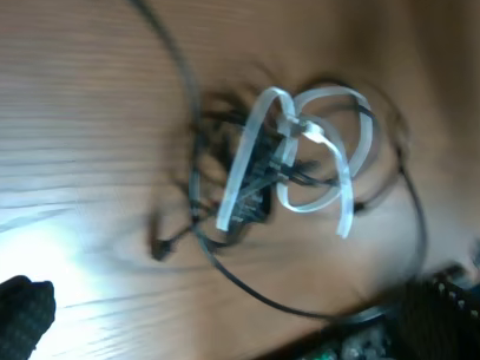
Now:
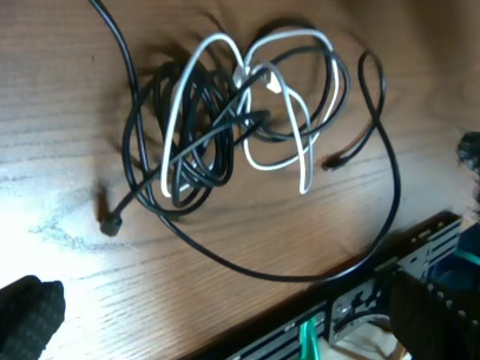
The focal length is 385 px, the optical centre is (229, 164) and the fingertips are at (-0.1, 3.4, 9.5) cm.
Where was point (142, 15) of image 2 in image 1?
[210, 67]
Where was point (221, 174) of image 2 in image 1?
[263, 211]
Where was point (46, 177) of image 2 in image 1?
[110, 202]
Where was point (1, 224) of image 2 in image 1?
[65, 242]
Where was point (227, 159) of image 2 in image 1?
[267, 199]
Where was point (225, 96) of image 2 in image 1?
[272, 141]
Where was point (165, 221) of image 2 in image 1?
[207, 251]
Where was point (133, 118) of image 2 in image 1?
[193, 155]
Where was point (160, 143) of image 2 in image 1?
[215, 178]
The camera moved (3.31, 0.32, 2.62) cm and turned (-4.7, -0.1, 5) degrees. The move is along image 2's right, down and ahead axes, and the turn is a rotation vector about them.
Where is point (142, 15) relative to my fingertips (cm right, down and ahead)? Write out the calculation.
Same point in image 1: (210, 67)
Lens distortion: small
Without the rotation = (210, 67) rotated by (4.7, 0.1, -5) degrees = (200, 35)
Parallax in x = 200 − 142 = 58 px
Pixels from centre = 200 − 229 = -29 px
Depth = (focal length × move right − pixels from centre × move ahead) ÷ parallax = (385 × 3.31 − (-29) × 2.62) ÷ 58 = (1274.35 − (-75.98)) ÷ 58 = 1350.33 ÷ 58 = 23.3 cm
Right of the camera = (x − centre x) × depth ÷ focal length = (142 − 229) × 23.3 ÷ 385 = -5.3 cm
Down from the camera = (y − centre y) × depth ÷ focal length = (15 − 164) × 23.3 ÷ 385 = -9.0 cm
From the fingertips = (right, down, depth) − fingertips = (-5.3, -9.0, 23.3) − (-0.1, 3.4, 9.5) = (-5.2, -12.4, 13.8) cm
If I closed now, would that point be between the fingertips? no
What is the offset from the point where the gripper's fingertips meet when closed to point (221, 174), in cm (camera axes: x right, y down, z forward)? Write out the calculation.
Same point in image 1: (263, 211)
Lens distortion: small
Without the rotation = (263, 211) rotated by (4.7, 0.1, -5) degrees = (266, 176)
Parallax in x = 266 − 221 = 45 px
Pixels from centre = 266 − 229 = 37 px
Depth = (focal length × move right − pixels from centre × move ahead) ÷ parallax = (385 × 3.31 − 37 × 2.62) ÷ 45 = (1274.35 − 96.94) ÷ 45 = 1177.41 ÷ 45 = 26.2 cm
Right of the camera = (x − centre x) × depth ÷ focal length = (221 − 229) × 26.2 ÷ 385 = -0.5 cm
Down from the camera = (y − centre y) × depth ÷ focal length = (174 − 164) × 26.2 ÷ 385 = 0.7 cm
From the fingertips = (right, down, depth) − fingertips = (-0.5, 0.7, 26.2) − (-0.1, 3.4, 9.5) = (-0.4, -2.7, 16.7) cm
If I closed now, would that point be between the fingertips? no
